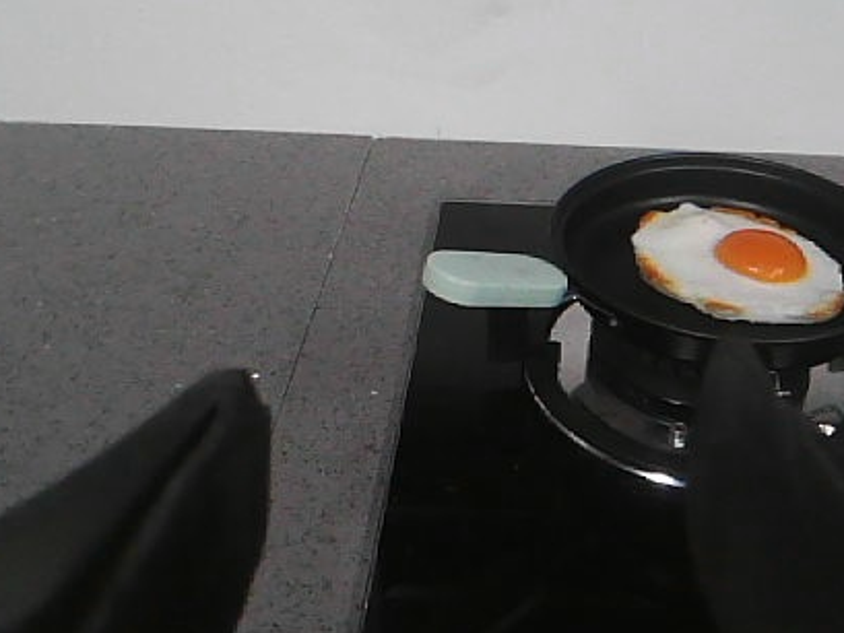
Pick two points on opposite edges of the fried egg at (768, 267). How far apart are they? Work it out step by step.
Real size ≈ 9.5 cm
Edge pixels: (636, 254), (840, 275)
Apparent size = √((840 − 636)² + (275 − 254)²) = 205 px
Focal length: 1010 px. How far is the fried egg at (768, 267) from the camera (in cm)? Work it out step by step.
Depth = focal length × real size ÷ apparent size = 1010 × 9.5 ÷ 205 = 46.8 cm
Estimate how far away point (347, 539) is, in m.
0.430
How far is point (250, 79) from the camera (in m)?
0.745
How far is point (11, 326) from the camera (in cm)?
55.2
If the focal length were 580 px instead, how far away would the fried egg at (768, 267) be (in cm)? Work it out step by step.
Depth = focal length × real size ÷ apparent size = 580 × 9.5 ÷ 205 = 26.9 cm
